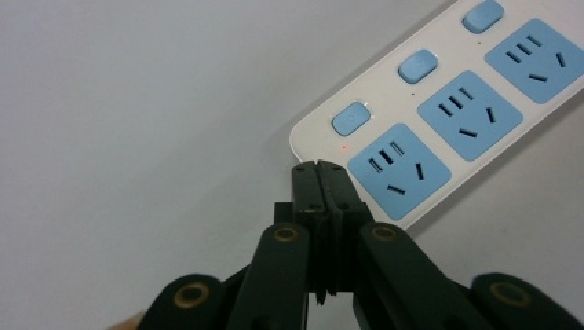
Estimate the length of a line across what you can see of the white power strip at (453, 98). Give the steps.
True size ≈ 7.1 cm
Opposite edges: (406, 39), (498, 154)
Size in pixels = √((498 − 406)² + (154 − 39)²) = 147 px
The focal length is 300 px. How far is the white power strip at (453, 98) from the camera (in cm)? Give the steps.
Distance from the camera = focal length × true size ÷ size in pixels = 300 × 7.1 ÷ 147 = 14.5 cm
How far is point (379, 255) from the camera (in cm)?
6.4
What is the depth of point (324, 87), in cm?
18.3
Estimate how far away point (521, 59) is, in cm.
14.0
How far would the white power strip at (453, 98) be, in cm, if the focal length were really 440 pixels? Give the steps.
Distance from the camera = focal length × true size ÷ size in pixels = 440 × 7.1 ÷ 147 = 21.3 cm
